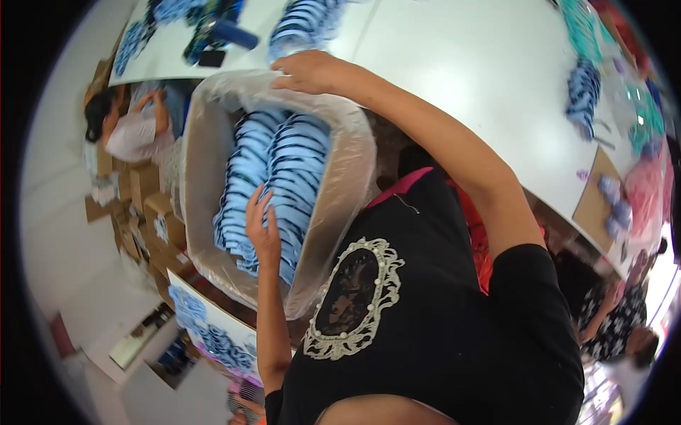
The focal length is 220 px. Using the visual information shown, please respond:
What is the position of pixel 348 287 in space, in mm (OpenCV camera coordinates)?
(-10, 112, 325)

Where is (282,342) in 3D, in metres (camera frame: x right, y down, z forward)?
(-0.155, 0.275, 0.397)

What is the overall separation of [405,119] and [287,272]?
53.8 centimetres

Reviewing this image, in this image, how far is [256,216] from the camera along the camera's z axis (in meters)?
0.405

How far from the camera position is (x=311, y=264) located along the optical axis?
482mm

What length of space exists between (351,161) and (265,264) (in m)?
0.269

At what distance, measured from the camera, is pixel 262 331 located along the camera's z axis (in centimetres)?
38.7

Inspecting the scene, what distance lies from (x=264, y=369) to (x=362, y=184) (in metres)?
0.463

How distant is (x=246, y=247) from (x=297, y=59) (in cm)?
54.2

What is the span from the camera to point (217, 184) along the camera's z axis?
57.8 centimetres

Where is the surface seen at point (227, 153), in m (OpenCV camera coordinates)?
(-0.371, -0.180, 0.547)

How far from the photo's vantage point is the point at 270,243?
16.31 inches

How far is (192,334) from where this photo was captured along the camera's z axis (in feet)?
4.648

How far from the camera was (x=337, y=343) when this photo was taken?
22.1cm

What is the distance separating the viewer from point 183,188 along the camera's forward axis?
446 mm

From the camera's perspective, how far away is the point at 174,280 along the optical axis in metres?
1.165
